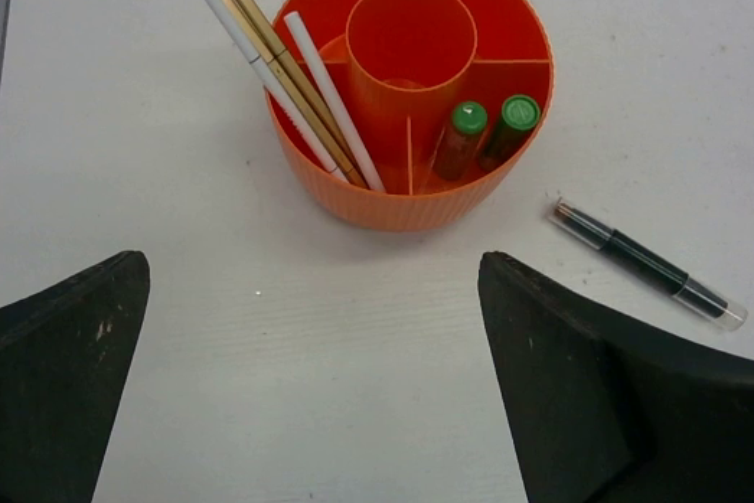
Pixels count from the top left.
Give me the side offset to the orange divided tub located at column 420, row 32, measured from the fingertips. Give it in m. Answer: right 0.052 metres
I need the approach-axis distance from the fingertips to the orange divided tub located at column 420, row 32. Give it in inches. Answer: approximately 6.8 inches
